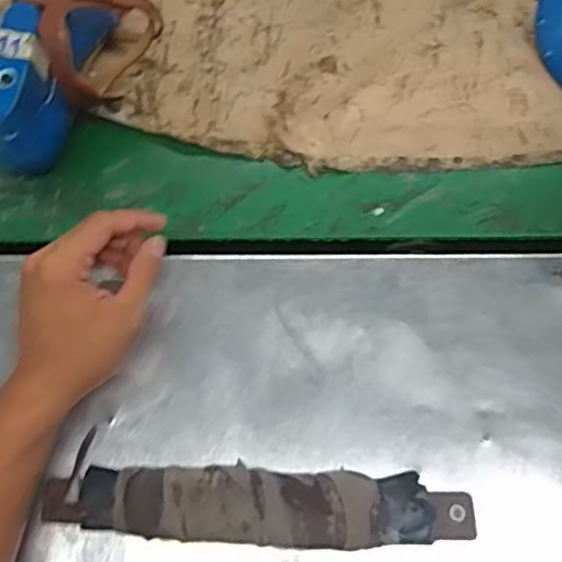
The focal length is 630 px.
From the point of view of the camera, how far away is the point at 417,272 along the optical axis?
0.52 meters

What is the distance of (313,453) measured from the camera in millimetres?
471

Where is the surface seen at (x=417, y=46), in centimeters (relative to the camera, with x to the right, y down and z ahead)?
(13.5, -23.5, 61.3)

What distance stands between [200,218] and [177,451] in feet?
0.62

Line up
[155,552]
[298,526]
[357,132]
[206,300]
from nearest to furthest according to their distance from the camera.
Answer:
[298,526] < [155,552] < [206,300] < [357,132]

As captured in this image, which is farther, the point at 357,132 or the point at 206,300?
the point at 357,132

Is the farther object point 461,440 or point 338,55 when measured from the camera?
point 338,55

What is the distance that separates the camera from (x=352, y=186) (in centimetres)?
55.1

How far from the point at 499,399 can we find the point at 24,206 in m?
0.42

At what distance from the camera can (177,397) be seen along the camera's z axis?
49.2 centimetres

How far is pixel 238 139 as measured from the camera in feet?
1.87

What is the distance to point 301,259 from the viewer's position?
0.53m

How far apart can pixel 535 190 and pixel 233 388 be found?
30.2 centimetres

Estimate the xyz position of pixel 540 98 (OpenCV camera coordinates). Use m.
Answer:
(0.241, -0.172, 0.585)

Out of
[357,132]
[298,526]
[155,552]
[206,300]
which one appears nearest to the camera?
[298,526]

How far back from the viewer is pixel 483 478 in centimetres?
46.5

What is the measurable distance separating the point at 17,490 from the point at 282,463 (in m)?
0.18

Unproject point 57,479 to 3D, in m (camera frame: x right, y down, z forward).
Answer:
(-0.159, 0.138, 0.464)

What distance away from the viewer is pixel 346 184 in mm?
551

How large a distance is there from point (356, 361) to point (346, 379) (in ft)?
0.05

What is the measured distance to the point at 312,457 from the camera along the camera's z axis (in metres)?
0.47

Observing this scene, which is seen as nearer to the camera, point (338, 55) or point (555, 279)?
point (555, 279)

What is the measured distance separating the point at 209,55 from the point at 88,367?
1.115ft
